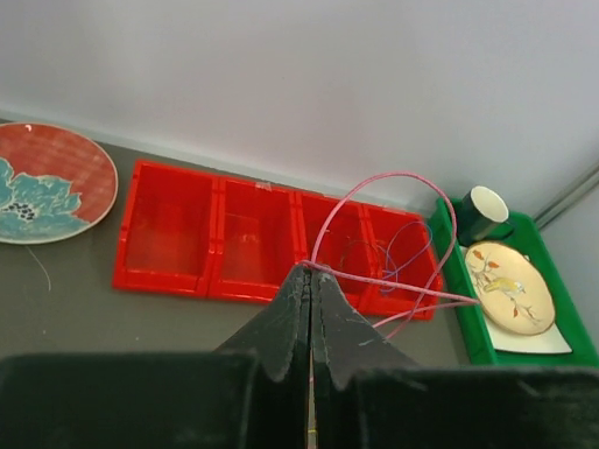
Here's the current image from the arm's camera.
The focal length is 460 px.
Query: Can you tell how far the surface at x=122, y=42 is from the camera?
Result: That's 65.4 cm.
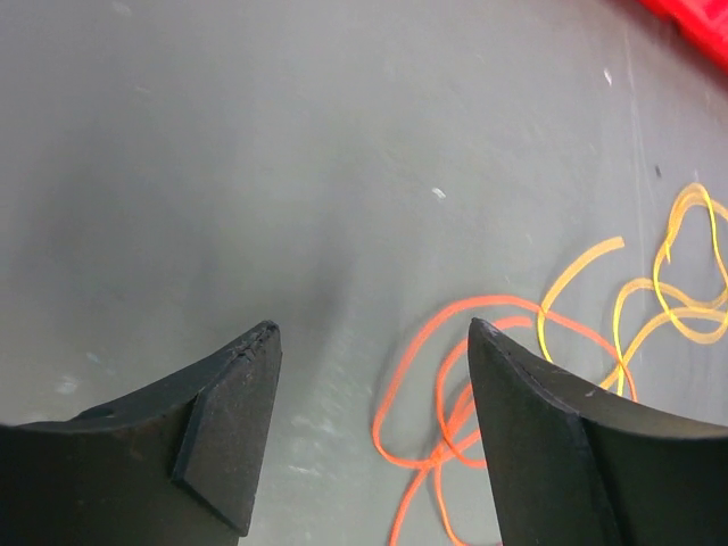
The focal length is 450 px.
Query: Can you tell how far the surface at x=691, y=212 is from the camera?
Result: That's 31.9 cm.
